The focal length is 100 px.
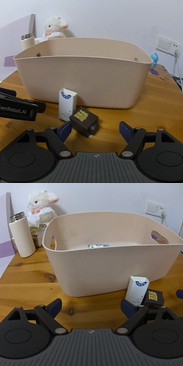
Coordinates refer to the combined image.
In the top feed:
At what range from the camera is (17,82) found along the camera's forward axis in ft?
1.057

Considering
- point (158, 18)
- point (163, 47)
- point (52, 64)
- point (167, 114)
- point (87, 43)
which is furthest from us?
point (163, 47)

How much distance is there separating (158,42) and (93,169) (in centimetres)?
64.5

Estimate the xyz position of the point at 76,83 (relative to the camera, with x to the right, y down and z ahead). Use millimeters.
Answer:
(-27, -13, 185)

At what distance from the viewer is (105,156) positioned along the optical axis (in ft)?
0.175

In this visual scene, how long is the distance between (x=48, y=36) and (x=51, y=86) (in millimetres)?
414

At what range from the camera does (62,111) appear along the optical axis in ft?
0.623

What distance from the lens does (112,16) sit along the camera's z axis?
456 millimetres

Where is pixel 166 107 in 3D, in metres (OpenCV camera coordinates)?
(0.210, 0.041, 0.238)

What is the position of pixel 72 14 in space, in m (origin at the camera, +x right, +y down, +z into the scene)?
(-0.118, -0.454, 0.492)

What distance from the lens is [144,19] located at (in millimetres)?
414

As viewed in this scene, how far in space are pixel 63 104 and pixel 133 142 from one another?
14.5 centimetres

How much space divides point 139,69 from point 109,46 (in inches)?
7.94

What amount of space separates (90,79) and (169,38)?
0.579 meters

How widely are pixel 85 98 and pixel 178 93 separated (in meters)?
0.352

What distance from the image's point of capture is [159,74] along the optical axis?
405 mm

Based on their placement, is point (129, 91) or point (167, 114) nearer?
point (129, 91)

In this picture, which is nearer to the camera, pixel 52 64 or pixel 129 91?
pixel 52 64

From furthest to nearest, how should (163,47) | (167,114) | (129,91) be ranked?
(163,47)
(167,114)
(129,91)

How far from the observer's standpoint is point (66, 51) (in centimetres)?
34.7

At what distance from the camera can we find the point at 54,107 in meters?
0.230

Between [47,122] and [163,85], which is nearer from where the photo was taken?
[47,122]

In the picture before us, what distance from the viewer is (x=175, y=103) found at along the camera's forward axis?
0.252m
